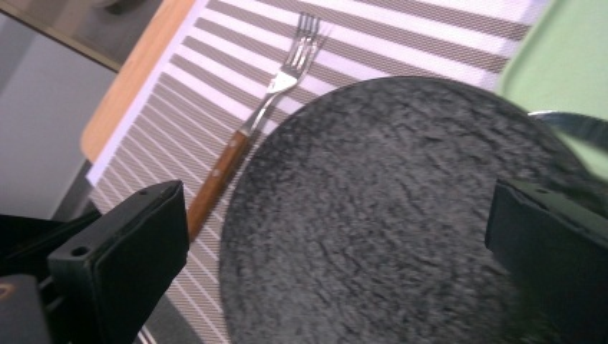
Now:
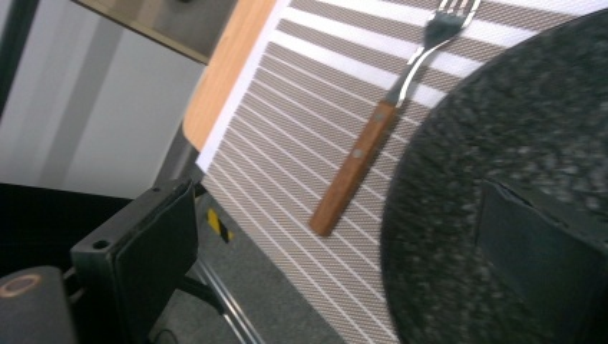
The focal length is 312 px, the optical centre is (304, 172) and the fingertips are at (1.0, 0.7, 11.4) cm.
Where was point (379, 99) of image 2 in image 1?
[237, 128]
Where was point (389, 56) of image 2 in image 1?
[250, 95]
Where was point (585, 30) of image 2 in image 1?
[365, 88]
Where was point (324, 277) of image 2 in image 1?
[185, 278]
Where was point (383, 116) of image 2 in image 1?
[237, 142]
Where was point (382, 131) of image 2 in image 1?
[236, 154]
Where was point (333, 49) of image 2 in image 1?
[211, 85]
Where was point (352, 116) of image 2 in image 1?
[220, 142]
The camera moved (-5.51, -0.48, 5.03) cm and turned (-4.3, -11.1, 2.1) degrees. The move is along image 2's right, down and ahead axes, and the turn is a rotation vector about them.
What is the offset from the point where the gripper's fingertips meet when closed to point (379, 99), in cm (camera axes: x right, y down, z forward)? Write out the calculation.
Same point in image 1: (237, 128)
Lens distortion: small
Corrected for the turn = (237, 128) rotated by (4.3, 11.1, -2.1) degrees = (296, 106)
Disparity in x = 296 - 379 = -83 px
Pixels from centre = 296 - 304 = -8 px
Depth = (focal length * move right - pixels from centre * move ahead) / disparity = (312 * (-5.51) - (-8) * 5.03) / (-83) = (-1719.12 - (-40.24)) / (-83) = -1678.88 / (-83) = 20.2 cm
Right of the camera = (x - centre x) * depth / focal length = (379 - 304) * 20.2 / 312 = 4.9 cm
Down from the camera = (y - centre y) * depth / focal length = (99 - 172) * 20.2 / 312 = -4.7 cm
From the fingertips = (right, down, depth) - fingertips = (4.9, -4.7, 20.2) - (1.0, 0.7, 11.4) = (3.9, -5.4, 8.8) cm
Is that point where the fingertips would close? no
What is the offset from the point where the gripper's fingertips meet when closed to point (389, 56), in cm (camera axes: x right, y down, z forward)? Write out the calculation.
Same point in image 1: (250, 95)
Lens distortion: small
Corrected for the turn = (250, 95) rotated by (4.3, 11.1, -2.1) degrees = (307, 72)
Disparity in x = 307 - 389 = -82 px
Pixels from centre = 307 - 304 = 3 px
Depth = (focal length * move right - pixels from centre * move ahead) / disparity = (312 * (-5.51) - 3 * 5.03) / (-82) = (-1719.12 - 15.09) / (-82) = -1734.21 / (-82) = 21.1 cm
Right of the camera = (x - centre x) * depth / focal length = (389 - 304) * 21.1 / 312 = 5.7 cm
Down from the camera = (y - centre y) * depth / focal length = (56 - 172) * 21.1 / 312 = -7.8 cm
From the fingertips = (right, down, depth) - fingertips = (5.7, -7.8, 21.1) - (1.0, 0.7, 11.4) = (4.7, -8.5, 9.7) cm
Is that point where the fingertips would close? no
